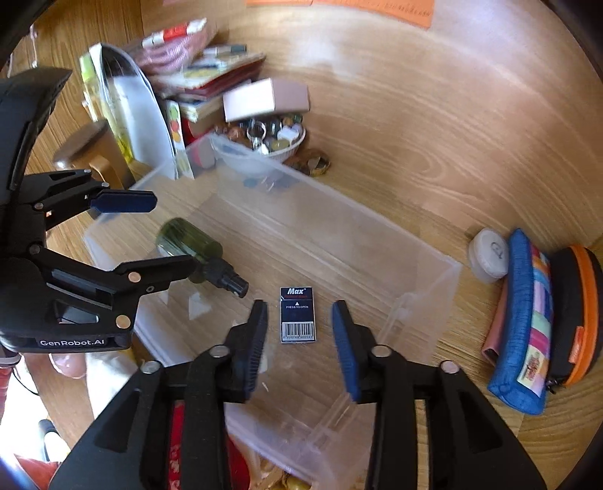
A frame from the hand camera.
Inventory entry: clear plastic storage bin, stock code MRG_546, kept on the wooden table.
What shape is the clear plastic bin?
Rectangular, with an open top

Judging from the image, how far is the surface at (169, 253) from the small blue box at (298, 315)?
0.11 m

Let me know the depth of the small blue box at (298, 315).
0.18 m

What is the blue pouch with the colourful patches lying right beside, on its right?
A black and orange zippered pouch

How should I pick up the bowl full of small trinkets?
Keep it level and support it from below so nothing spills out.

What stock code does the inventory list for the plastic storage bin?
MRG_546

